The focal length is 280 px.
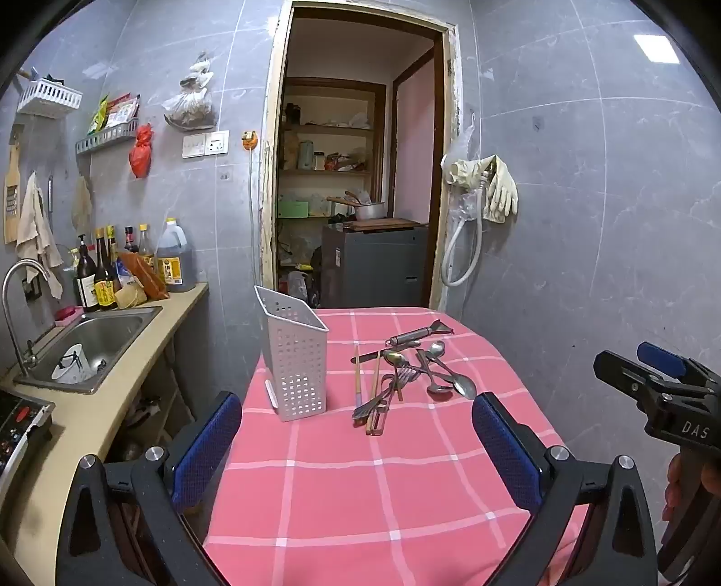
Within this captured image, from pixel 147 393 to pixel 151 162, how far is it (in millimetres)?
839

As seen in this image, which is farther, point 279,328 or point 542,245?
point 542,245

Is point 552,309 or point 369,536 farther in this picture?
point 552,309

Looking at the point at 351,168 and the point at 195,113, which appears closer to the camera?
the point at 195,113

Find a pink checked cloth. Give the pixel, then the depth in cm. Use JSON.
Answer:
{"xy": [343, 487], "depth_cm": 24.5}

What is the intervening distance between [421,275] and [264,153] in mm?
1048

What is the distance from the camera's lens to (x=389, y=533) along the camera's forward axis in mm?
189

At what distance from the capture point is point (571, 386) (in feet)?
2.02

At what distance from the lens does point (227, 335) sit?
3.235 ft

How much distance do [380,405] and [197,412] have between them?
3.560ft

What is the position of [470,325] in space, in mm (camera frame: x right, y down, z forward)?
(480, 135, 1142)

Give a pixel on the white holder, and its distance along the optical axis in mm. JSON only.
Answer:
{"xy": [297, 356], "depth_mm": 326}

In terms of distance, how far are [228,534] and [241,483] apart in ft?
0.23

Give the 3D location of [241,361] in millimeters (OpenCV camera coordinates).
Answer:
(-484, 272, 1033)

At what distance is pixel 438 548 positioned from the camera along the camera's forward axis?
0.559 ft

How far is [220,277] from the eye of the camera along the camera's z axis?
0.92 metres

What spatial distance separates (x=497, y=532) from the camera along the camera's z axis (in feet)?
0.59

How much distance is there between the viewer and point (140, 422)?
633mm

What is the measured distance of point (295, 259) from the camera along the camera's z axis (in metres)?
2.20
